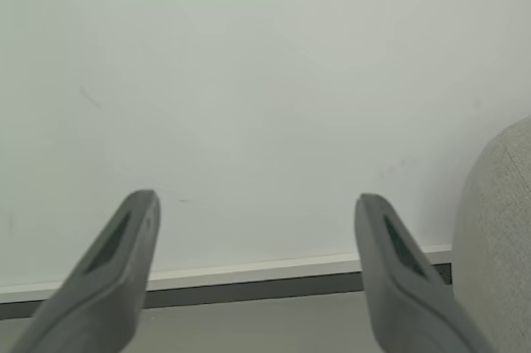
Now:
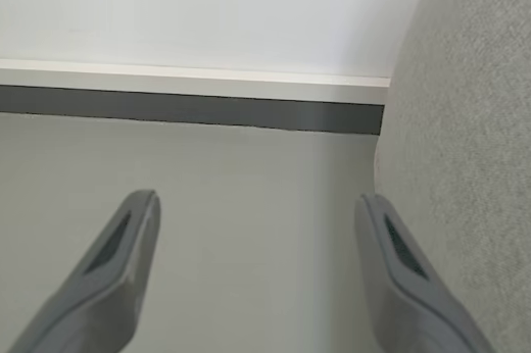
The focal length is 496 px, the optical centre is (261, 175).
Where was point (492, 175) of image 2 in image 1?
[503, 323]
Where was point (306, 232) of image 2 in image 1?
out of view
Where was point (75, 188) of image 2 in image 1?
out of view
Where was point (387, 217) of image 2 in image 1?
on the gripper
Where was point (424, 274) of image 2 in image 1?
on the gripper
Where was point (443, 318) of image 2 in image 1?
on the gripper
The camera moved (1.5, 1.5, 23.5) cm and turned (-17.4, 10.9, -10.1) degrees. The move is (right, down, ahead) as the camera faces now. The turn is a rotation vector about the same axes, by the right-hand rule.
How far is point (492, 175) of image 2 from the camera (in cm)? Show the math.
In image 1: (503, 323)
Lens distortion: small
With the camera's turn undone = (503, 323) rotated by (17.4, -10.9, 10.1) degrees = (373, 192)
Shift in x = 373 - 492 = -119 px
Pixels from centre = 373 - 261 = 112 px
Depth = (focal length * move right - pixels from centre * move ahead) / shift = (496 * 1.5 - 112 * 23.5) / (-119) = (744 - 2632) / (-119) = -1888 / (-119) = 15.9 cm
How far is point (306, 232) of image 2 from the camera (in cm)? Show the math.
In image 1: out of view, so can't triangulate
Depth ~ 45.4 cm
